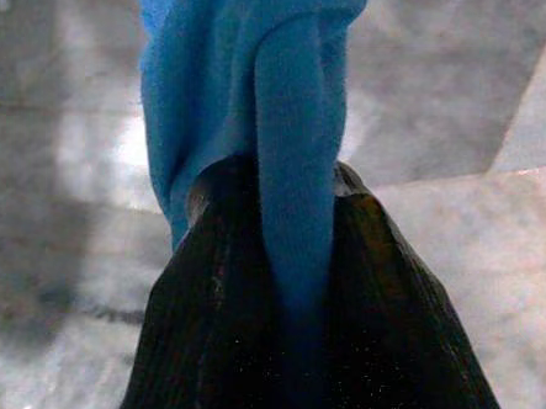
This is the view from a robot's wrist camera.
Query: Quick one: depth of the blue garment at [243, 38]? In inches, please. Format: JSON
Result: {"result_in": 2.8}
Query: is the camera less than 1 inch away from the spot at pixel [374, 201]
Format: JSON
Result: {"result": false}
Query: the camera and the spot at pixel [408, 157] more than 16 inches apart? Format: JSON
Result: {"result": true}
Query: Let me know the depth of the spot at pixel [91, 43]. In inches, please. Format: JSON
Result: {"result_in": 32.6}
Query: Give me the depth of the spot at pixel [376, 86]. In inches, please. Format: JSON
Result: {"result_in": 29.9}
Query: From where this photo was taken, how far away is the spot at pixel [377, 153]? In inches, please. Format: JSON
Result: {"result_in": 28.9}
Query: For the log: distance between the spot at pixel [374, 201] and the blue garment at [243, 38]? In inches, please. Format: JSON
Result: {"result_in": 1.2}
